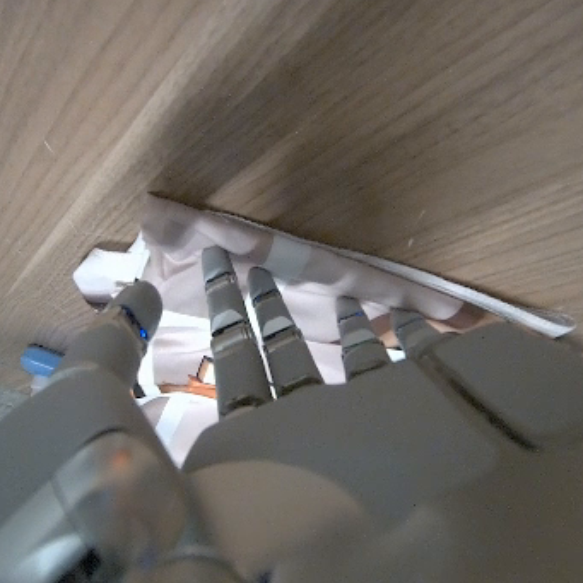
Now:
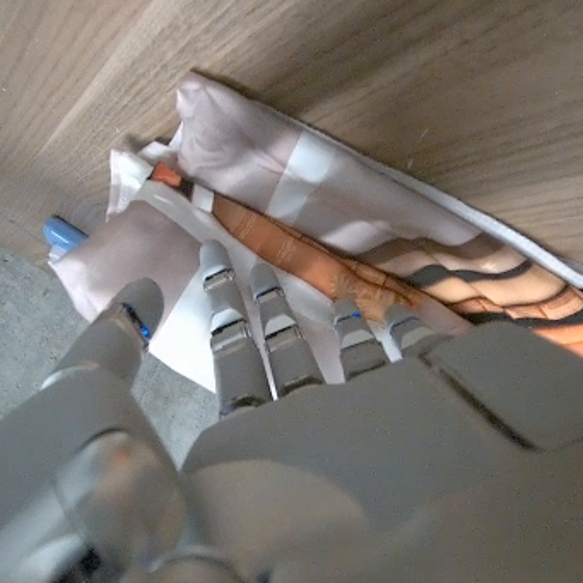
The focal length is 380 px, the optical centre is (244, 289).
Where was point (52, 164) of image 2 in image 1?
[24, 300]
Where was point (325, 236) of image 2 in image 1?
moved
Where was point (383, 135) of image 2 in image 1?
[378, 222]
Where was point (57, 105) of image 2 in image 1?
[24, 247]
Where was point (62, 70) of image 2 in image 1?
[26, 217]
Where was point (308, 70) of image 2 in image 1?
[291, 179]
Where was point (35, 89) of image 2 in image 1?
out of view
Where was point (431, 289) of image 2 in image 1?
hidden
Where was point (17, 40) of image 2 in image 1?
out of view
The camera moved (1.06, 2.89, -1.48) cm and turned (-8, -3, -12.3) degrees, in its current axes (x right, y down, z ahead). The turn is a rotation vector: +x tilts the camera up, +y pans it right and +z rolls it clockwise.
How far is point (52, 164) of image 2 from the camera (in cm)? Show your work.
Match in image 1: (24, 300)
Lens distortion: small, but non-square pixels can throw off triangulation
Depth by eye ≈ 35.3 cm
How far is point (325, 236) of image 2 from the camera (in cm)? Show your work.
Match in image 1: it moved, so can't triangulate
Depth by eye ≈ 20.5 cm
